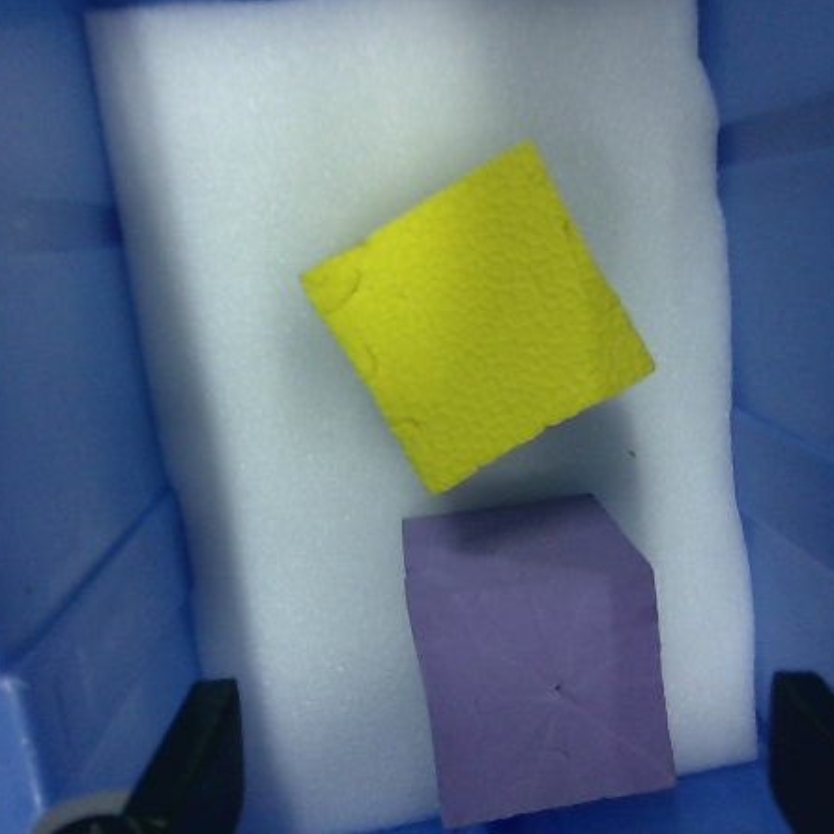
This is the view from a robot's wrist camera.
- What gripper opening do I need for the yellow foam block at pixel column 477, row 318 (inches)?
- Around 2.3 inches across.
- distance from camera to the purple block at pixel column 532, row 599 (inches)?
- Somewhere near 8.0 inches.
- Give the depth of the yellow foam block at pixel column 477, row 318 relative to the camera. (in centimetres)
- 19.3 centimetres from the camera.
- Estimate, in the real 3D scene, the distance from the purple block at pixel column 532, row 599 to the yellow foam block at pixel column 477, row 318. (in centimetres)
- I get 6.7 centimetres.
